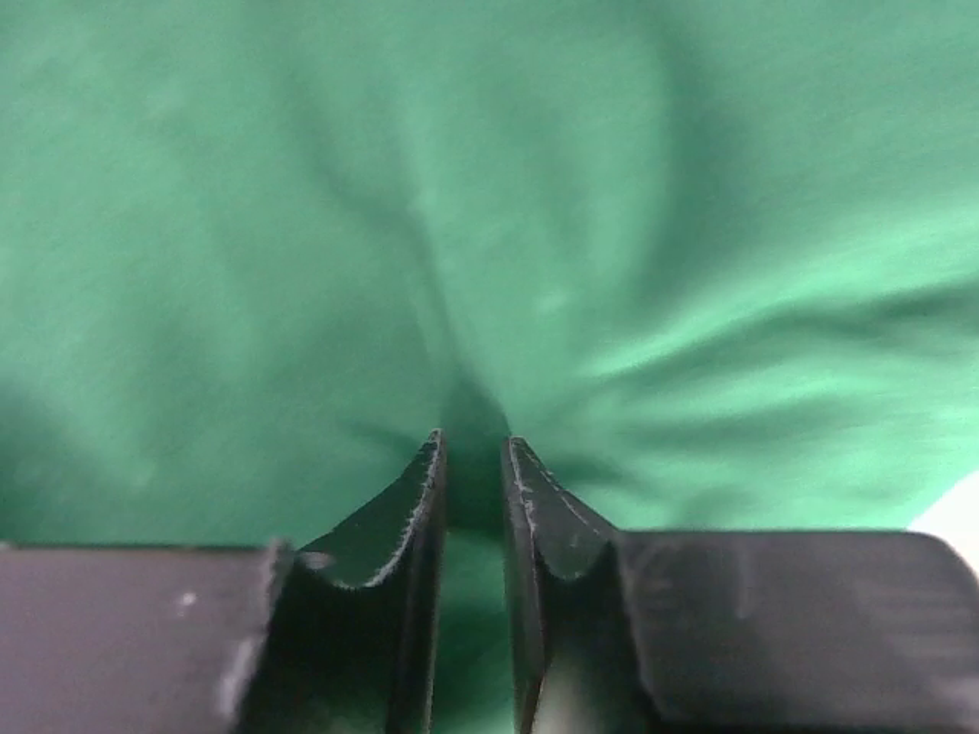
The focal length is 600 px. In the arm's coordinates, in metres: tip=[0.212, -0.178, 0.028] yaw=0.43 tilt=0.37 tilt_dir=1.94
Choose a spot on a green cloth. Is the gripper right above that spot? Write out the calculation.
Green cloth: at (658, 237)
Spot straight below the gripper: (476, 419)
Offset right in the image ~ 0.041 m
Offset up in the image ~ 0.049 m
Image right, in the arm's axes = (cos(yaw), sin(yaw)) = (cos(0.43), sin(0.43)) = (0.909, 0.417)
Image up, in the arm's axes = (-sin(yaw), cos(yaw)) = (-0.417, 0.909)
Move = offset right * image right + offset up * image up = 0.041 * (0.909, 0.417) + 0.049 * (-0.417, 0.909) = (0.017, 0.062) m
New position = tip + move = (0.212, -0.178) + (0.017, 0.062) = (0.229, -0.116) m
Length of the move = sqrt(0.017**2 + 0.062**2) = 0.064 m
Lined up (within 0.02 m)? 0.064 >= 0.02, so no
